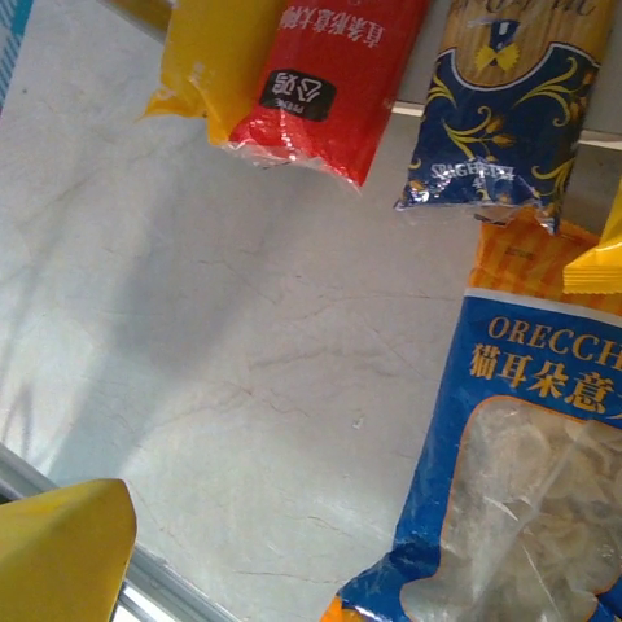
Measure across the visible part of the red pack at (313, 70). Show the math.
Real size: about 6.8 cm
Endpoints: (270, 55), (395, 98)
Size in the image = sqrt((395 - 270)^2 + (98 - 55)^2) = 132 px
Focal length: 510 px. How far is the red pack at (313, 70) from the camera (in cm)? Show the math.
Distance from the camera = focal length * real size / size in the image = 510 * 6.8 / 132 = 26.3 cm
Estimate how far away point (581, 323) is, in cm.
22.3
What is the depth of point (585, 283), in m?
0.204
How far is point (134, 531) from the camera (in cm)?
9.4
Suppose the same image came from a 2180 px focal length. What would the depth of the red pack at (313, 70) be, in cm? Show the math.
Distance from the camera = focal length * real size / size in the image = 2180 * 6.8 / 132 = 112.3 cm
